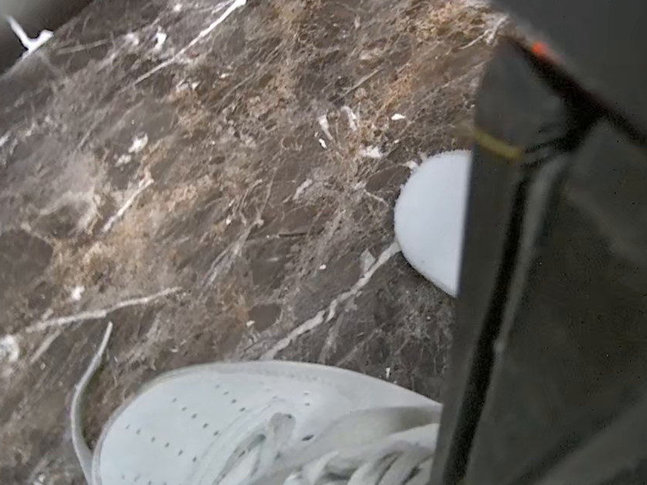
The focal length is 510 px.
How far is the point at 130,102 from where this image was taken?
43.0 centimetres

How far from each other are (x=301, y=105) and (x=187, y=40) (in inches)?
5.20

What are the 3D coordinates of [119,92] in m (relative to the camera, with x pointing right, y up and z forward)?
(-0.139, 0.098, 0.442)

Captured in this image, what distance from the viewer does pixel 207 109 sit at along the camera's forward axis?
1.310 ft

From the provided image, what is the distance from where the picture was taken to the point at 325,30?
414 mm

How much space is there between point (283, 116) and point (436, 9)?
0.135m

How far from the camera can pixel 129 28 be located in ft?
1.609

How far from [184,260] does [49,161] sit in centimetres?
14.9

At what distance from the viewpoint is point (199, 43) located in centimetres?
44.9

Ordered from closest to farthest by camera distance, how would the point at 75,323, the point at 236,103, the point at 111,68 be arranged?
the point at 75,323 < the point at 236,103 < the point at 111,68

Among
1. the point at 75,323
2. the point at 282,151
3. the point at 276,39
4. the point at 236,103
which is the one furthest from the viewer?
the point at 276,39

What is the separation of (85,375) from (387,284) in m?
0.161

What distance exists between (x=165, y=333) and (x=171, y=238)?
0.061 meters

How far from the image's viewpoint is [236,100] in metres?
0.396

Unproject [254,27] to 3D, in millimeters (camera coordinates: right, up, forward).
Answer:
(-45, 149, 441)

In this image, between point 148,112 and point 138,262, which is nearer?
point 138,262

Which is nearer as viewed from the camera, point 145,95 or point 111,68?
point 145,95

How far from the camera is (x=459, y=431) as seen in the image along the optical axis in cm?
7.4

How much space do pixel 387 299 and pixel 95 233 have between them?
0.633 ft

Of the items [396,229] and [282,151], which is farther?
[282,151]

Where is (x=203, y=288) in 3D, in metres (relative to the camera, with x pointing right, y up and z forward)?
(-0.062, -0.026, 0.308)

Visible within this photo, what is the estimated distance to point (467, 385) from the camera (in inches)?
2.72

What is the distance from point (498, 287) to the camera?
0.059 meters
